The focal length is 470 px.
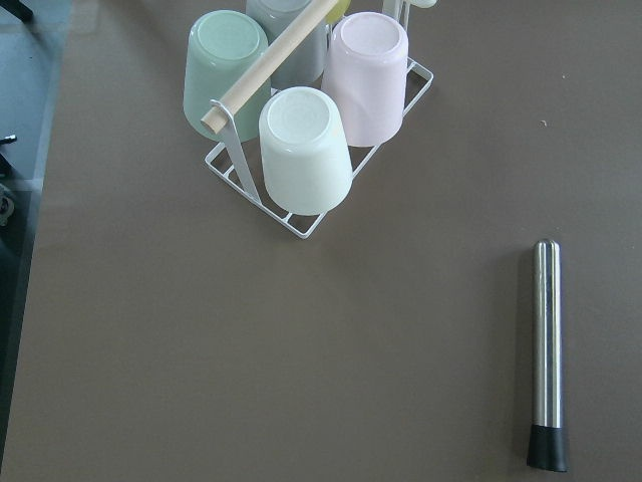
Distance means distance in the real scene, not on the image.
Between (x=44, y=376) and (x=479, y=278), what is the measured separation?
42.3 centimetres

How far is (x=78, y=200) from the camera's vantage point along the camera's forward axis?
47.7cm

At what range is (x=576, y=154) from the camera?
49.3cm

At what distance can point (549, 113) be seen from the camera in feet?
1.658

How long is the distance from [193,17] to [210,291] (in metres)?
0.320

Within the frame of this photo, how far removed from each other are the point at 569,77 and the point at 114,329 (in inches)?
21.53

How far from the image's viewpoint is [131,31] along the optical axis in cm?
53.1

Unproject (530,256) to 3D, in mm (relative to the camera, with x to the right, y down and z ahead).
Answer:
(208, 13, 465)

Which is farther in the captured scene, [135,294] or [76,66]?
[76,66]

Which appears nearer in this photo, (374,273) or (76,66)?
(374,273)

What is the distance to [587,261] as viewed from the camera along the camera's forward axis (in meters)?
0.464

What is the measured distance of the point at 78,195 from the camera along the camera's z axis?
0.479m

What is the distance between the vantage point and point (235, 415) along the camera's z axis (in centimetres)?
42.5

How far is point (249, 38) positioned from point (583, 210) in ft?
1.206

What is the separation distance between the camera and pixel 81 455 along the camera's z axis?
0.415 metres

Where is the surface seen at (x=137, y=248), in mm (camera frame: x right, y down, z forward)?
(-183, 5, 465)

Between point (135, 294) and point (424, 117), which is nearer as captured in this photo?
point (135, 294)

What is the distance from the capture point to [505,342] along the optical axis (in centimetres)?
44.3

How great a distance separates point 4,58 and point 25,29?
12.4cm

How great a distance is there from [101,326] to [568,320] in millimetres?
447

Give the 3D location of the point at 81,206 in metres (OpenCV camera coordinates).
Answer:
(-0.245, -0.038, 0.476)
